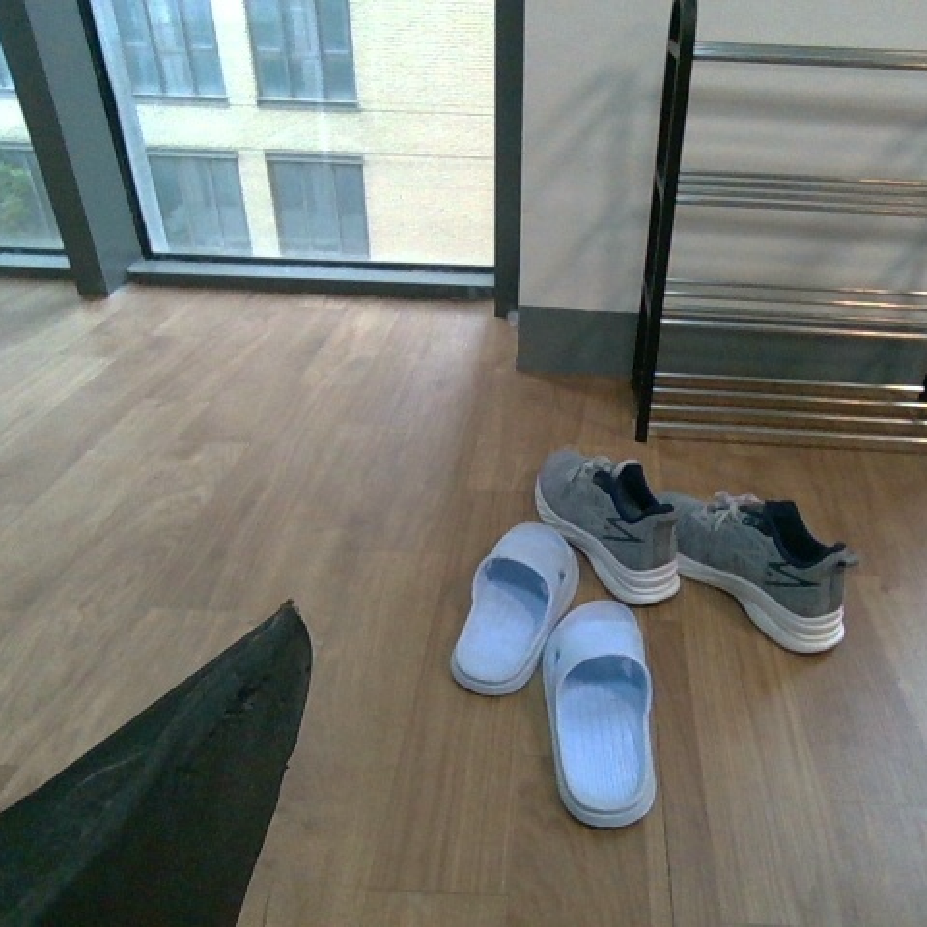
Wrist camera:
In comparison with the rack at (833, 313), is the grey sneaker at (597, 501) positioned left or right in the photo?

left

With the gripper camera view in mind, would the grey sneaker be wider than 70 mm?

yes

